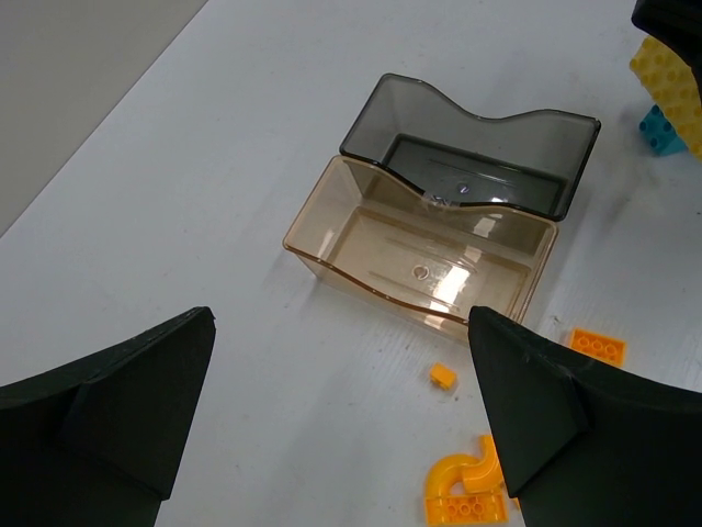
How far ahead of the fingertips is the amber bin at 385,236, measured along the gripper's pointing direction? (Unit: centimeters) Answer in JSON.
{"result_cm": 15.8}

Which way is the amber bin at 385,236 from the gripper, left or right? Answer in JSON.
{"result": "right"}

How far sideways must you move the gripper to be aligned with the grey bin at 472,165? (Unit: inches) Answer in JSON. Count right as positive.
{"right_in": 4.1}

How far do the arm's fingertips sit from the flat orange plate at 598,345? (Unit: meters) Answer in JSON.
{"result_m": 0.212}

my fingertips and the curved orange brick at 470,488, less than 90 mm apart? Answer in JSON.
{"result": false}

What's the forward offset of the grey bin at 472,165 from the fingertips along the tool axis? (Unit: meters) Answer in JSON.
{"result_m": 0.209}

